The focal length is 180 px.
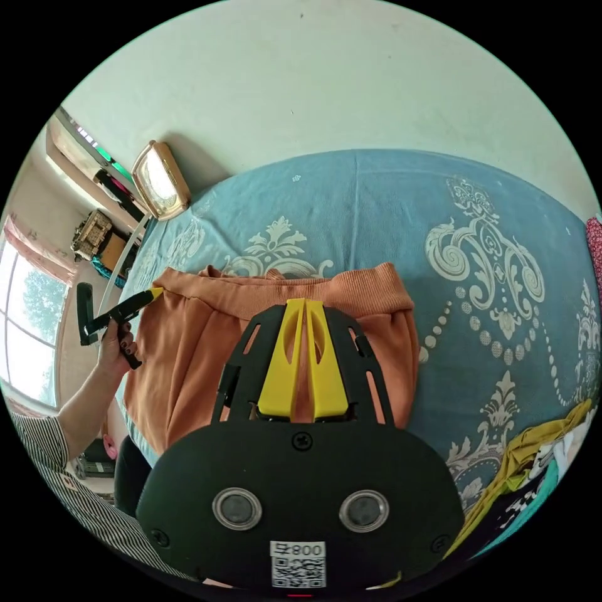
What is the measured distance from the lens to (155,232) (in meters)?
0.726

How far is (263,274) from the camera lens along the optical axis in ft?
1.022

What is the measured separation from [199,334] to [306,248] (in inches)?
9.17

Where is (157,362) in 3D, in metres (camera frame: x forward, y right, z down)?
(0.307, -0.324, 0.129)

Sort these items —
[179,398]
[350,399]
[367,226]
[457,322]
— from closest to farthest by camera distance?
1. [350,399]
2. [457,322]
3. [179,398]
4. [367,226]

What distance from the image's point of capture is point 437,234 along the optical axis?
214mm

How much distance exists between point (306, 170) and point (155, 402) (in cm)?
63.7

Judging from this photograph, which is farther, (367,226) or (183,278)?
(183,278)

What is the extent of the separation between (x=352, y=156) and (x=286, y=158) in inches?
8.74

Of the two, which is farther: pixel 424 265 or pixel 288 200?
pixel 288 200

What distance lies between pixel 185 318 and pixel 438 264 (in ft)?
1.330

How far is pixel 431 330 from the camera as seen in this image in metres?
0.182

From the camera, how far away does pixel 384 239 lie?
0.247m

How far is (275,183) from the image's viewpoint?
40.4cm

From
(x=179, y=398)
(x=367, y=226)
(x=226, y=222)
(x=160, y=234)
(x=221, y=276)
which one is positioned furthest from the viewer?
(x=160, y=234)

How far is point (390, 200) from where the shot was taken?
0.861 feet

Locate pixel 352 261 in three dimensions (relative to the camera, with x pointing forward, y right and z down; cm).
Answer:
(25.5, 7.7, -6.7)

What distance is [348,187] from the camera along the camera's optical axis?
12.08 inches

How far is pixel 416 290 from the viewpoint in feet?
0.673

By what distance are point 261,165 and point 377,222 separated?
0.498 meters

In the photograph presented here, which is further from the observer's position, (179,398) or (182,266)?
(182,266)

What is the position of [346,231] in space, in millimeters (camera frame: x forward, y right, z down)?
(276, 77, -125)

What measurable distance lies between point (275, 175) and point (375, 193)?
0.302 m
